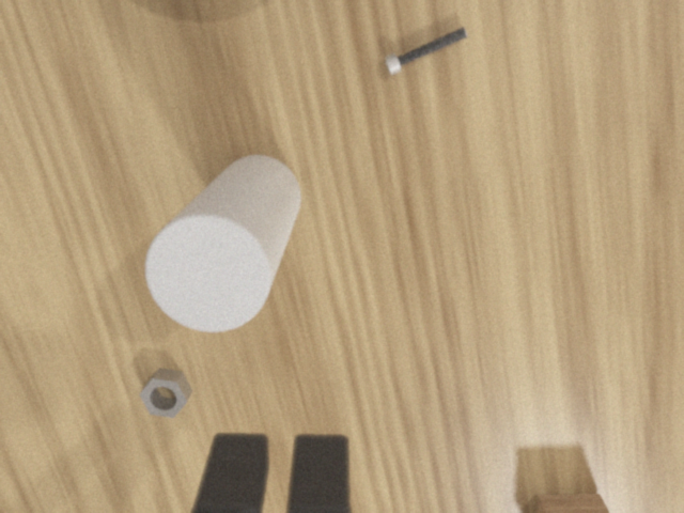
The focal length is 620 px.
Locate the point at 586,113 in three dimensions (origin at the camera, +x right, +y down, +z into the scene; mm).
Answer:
(81, -47, 206)

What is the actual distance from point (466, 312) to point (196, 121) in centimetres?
11.9

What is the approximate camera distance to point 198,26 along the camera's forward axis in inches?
7.89

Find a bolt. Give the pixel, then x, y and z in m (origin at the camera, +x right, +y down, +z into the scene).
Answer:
(423,49), at (0.026, -0.066, 0.197)

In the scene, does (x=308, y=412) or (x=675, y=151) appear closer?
(x=675, y=151)

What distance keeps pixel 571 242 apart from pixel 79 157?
0.575ft

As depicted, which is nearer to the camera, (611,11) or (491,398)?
(611,11)

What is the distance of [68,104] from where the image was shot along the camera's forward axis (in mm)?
210

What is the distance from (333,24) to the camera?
199 mm

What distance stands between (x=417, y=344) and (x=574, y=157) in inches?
3.45

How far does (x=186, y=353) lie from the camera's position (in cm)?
24.0

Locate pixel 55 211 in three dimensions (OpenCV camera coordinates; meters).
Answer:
(-0.103, -0.016, 0.222)

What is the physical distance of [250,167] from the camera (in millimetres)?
193

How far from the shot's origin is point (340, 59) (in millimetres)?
202

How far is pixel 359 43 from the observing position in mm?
201

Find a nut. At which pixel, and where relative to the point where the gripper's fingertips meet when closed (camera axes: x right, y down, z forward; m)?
(161, 402), offset (-0.059, 0.020, 0.124)

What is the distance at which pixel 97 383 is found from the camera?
0.24m

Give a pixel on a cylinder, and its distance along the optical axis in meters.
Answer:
[224,246], 0.142 meters

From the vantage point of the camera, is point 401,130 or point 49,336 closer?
point 401,130

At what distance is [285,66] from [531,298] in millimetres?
120
